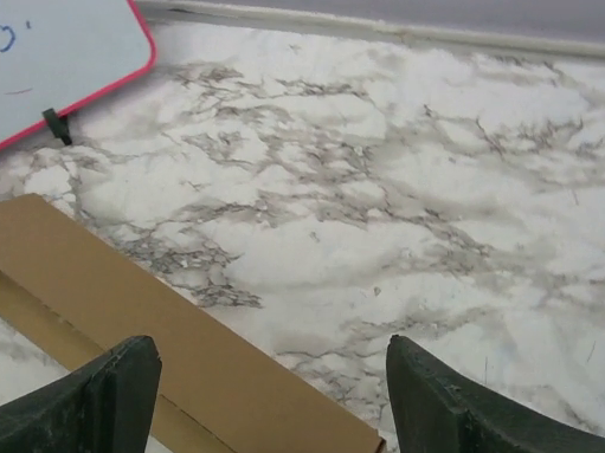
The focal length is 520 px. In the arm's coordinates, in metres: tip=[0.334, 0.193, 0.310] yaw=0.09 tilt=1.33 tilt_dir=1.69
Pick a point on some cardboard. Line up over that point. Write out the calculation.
Cardboard: at (272, 441)
Spot straight below the gripper: (307, 413)
Gap right in the picture ≈ -0.014 m
Gap up in the picture ≈ -0.014 m
Picture right, in the arm's axes = (cos(yaw), sin(yaw)) = (cos(0.09), sin(0.09)) = (0.996, 0.090)
Picture up, in the arm's axes = (-sin(yaw), cos(yaw)) = (-0.090, 0.996)
Move = gap right × picture right + gap up × picture up = -0.014 × (0.996, 0.090) + (-0.014) × (-0.090, 0.996) = (-0.013, -0.015) m
Target = tip + move = (0.334, 0.193) + (-0.013, -0.015) = (0.321, 0.178) m
Length of the move = √((-0.013)² + (-0.015)²) = 0.01985 m
Lined up before moving (within 0.02 m)? 0.01985 < 0.02, so yes
